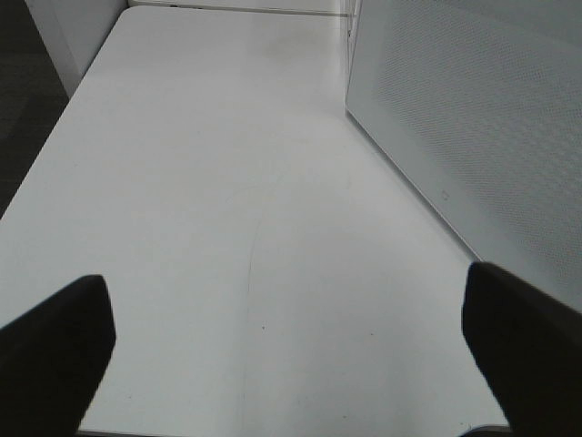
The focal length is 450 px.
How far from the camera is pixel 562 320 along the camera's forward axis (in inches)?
3.48

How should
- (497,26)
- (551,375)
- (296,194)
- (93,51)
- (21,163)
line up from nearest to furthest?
(551,375) < (497,26) < (296,194) < (93,51) < (21,163)

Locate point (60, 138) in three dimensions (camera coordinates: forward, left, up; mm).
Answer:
(523, 265, 69)

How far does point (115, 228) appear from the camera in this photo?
444mm

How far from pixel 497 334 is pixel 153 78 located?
0.575 metres

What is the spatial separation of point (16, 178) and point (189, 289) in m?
1.246

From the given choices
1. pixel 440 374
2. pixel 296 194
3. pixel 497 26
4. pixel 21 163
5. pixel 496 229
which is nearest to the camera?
pixel 497 26

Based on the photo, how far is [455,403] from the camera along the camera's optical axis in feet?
1.136

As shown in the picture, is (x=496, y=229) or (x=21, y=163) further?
(x=21, y=163)

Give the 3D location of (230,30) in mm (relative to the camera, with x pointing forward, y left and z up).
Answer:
(672, 88, 250)

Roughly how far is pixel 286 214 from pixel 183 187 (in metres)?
0.117

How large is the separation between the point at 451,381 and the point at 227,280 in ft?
0.668

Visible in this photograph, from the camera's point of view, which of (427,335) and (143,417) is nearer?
(143,417)

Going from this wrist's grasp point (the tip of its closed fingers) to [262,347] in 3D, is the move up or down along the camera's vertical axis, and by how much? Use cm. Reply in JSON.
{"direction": "down", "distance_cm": 9.1}

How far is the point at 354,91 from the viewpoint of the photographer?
523 millimetres

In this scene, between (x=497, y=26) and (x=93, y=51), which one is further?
(x=93, y=51)

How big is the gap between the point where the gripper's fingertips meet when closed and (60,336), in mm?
54

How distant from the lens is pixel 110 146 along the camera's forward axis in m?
0.517

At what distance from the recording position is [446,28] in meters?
0.361

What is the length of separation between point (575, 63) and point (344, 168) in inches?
10.06

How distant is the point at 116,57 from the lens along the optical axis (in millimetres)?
626

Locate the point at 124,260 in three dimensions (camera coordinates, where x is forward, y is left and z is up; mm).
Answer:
(422, 155, -58)

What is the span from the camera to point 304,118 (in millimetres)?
551

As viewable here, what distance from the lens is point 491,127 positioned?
0.352 m

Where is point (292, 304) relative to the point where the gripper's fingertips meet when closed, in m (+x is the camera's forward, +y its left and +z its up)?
(0.275, -0.003, -0.062)

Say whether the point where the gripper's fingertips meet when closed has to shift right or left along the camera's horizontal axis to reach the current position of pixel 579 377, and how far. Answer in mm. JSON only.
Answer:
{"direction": "right", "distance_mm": 51}

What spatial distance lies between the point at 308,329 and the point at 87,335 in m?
0.293
